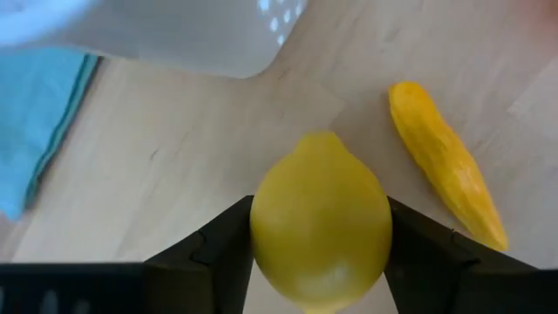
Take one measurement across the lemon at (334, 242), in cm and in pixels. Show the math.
Physical span ≈ 3.9 cm
Opposite edges: (267, 172), (373, 282)
Span in the image = √((373 - 267)² + (282 - 172)²) = 153 px
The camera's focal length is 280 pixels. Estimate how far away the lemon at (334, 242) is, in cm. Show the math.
Distance = focal length · physical span / span in the image = 280 · 3.9 / 153 = 7.1 cm
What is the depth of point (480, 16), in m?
0.09
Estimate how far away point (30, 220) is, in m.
0.14
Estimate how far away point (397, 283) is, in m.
0.08
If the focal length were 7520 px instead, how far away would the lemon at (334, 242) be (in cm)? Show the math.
Distance = focal length · physical span / span in the image = 7520 · 3.9 / 153 = 191.7 cm
